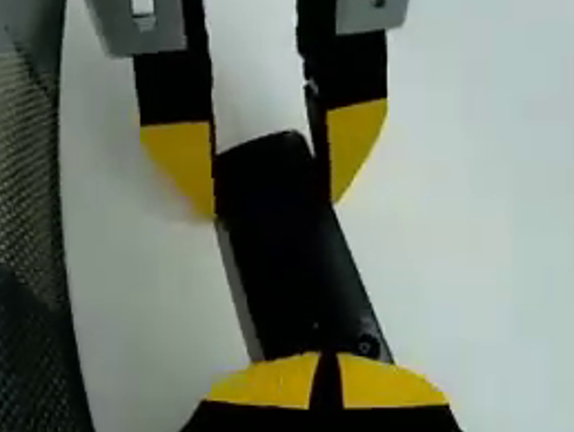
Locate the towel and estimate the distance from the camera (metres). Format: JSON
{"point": null, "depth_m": null}
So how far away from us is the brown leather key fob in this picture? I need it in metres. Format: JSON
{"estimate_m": null}
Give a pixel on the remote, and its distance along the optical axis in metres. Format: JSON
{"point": [297, 268], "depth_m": 0.149}
